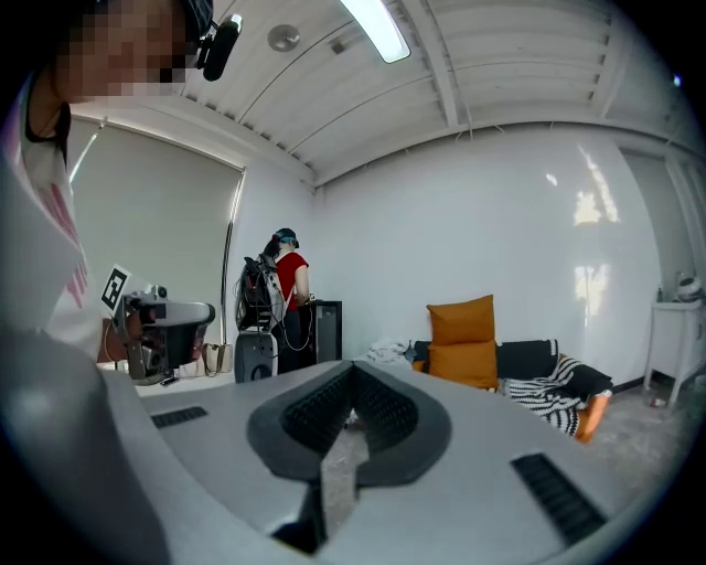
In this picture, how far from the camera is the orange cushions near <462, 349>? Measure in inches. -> 40.8 in
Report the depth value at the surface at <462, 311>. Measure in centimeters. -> 109.3 cm
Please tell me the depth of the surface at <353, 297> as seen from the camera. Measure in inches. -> 70.6 in
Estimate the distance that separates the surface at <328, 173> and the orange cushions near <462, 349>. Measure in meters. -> 2.386 m
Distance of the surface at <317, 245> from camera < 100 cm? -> no
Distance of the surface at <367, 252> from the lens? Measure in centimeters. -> 173.8 cm
